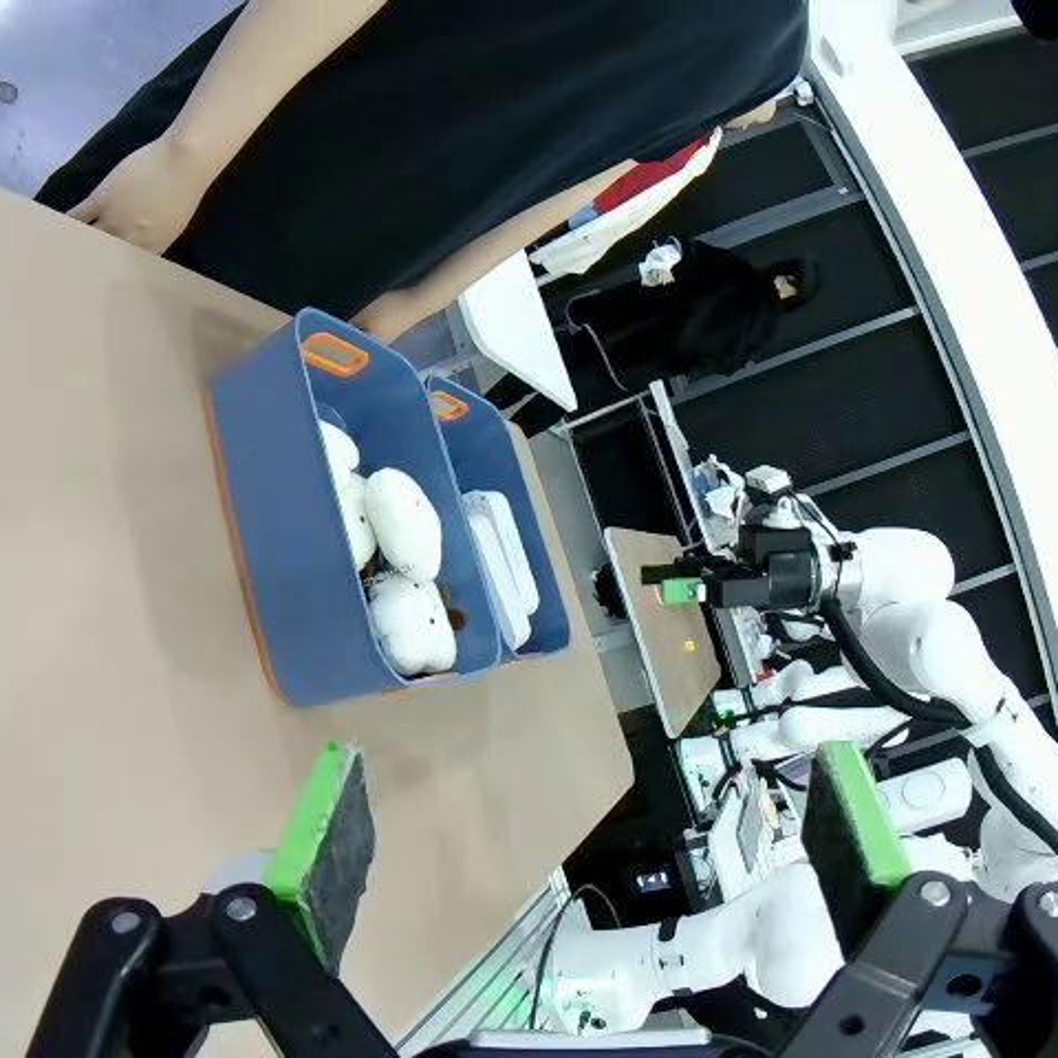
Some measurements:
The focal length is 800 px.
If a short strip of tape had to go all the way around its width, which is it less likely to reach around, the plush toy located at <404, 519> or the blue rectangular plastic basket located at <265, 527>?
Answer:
the blue rectangular plastic basket
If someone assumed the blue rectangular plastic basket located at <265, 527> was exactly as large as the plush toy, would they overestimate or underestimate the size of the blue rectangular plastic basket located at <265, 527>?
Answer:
underestimate
